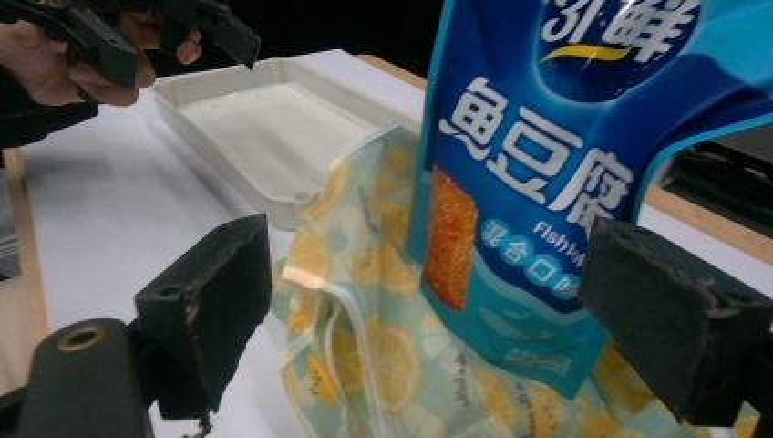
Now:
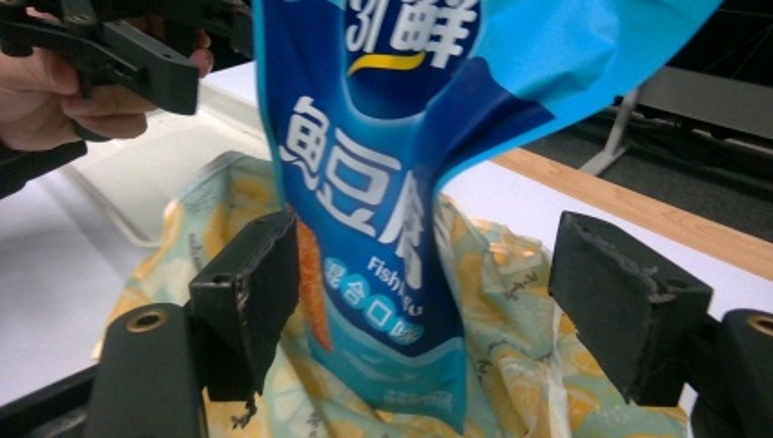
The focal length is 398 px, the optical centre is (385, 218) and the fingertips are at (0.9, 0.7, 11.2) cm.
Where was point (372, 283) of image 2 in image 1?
[537, 244]
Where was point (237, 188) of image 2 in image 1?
[389, 154]
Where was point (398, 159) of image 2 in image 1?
[581, 138]
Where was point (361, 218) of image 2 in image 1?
[535, 186]
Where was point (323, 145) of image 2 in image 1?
[498, 121]
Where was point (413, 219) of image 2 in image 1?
[609, 186]
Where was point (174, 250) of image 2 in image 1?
[344, 199]
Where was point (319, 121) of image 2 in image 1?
[493, 100]
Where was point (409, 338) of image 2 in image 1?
[571, 293]
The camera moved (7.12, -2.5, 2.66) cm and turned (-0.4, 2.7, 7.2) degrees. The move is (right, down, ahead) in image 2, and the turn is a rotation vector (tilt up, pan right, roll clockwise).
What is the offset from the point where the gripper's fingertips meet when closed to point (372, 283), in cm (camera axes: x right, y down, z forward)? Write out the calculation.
In image 1: (537, 244)
Lens distortion: small
Corrected for the turn = (537, 244) rotated by (0.4, -2.7, -7.2) degrees = (518, 223)
Disparity in x = 518 - 372 = 146 px
Pixels from centre = 518 - 385 = 133 px
Depth = (focal length * move right - pixels from centre * move ahead) / disparity = (398 * 7.12 - 133 * 2.66) / 146 = (2833.76 - 353.78) / 146 = 2479.98 / 146 = 17.0 cm
Right of the camera = (x - centre x) * depth / focal length = (372 - 385) * 17.0 / 398 = -0.6 cm
Down from the camera = (y - centre y) * depth / focal length = (283 - 218) * 17.0 / 398 = 2.8 cm
From the fingertips = (right, down, depth) - fingertips = (-0.6, 2.8, 17.0) - (0.9, 0.7, 11.2) = (-1.5, 2.1, 5.8) cm
Between the fingers? no
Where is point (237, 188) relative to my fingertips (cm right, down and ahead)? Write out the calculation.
In image 1: (389, 154)
Lens distortion: small
Corrected for the turn = (389, 154) rotated by (0.4, -2.7, -7.2) degrees = (362, 152)
Disparity in x = 362 - 237 = 125 px
Pixels from centre = 362 - 385 = -23 px
Depth = (focal length * move right - pixels from centre * move ahead) / disparity = (398 * 7.12 - (-23) * 2.66) / 125 = (2833.76 - (-61.18)) / 125 = 2894.94 / 125 = 23.2 cm
Right of the camera = (x - centre x) * depth / focal length = (237 - 385) * 23.2 / 398 = -8.6 cm
Down from the camera = (y - centre y) * depth / focal length = (188 - 218) * 23.2 / 398 = -1.7 cm
From the fingertips = (right, down, depth) - fingertips = (-8.6, -1.7, 23.2) - (0.9, 0.7, 11.2) = (-9.5, -2.4, 12.0) cm
Between the fingers? no
